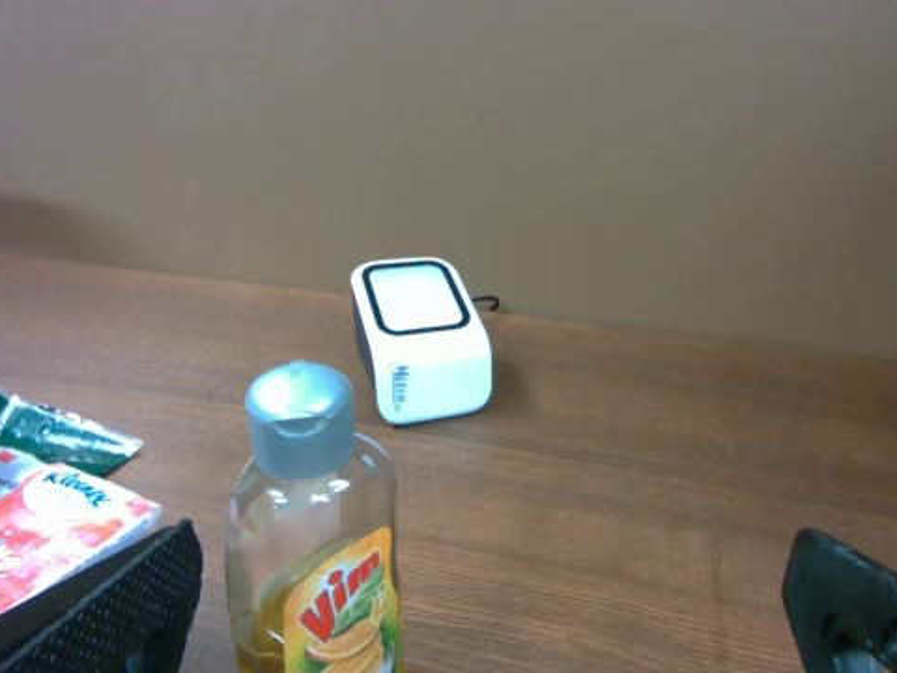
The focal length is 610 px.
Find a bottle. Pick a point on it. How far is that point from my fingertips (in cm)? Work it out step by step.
Where the fingertips would meet: pixel (491, 558), depth ≈ 9.5 cm
Bottle: pixel (309, 543), depth ≈ 18.7 cm
Forward = object depth - fingertip depth = 18.7 - 9.5 = 9.2 cm
Right of the fingertips ≈ -5.7 cm
Down from the fingertips ≈ 3.0 cm
Straight-line distance = √(forward² + right² + down²) = √(9.2² + (-5.7)² + 3.0²) = 11.2 cm
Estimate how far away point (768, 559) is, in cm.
34.7
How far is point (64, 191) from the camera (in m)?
0.681
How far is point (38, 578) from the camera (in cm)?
18.0
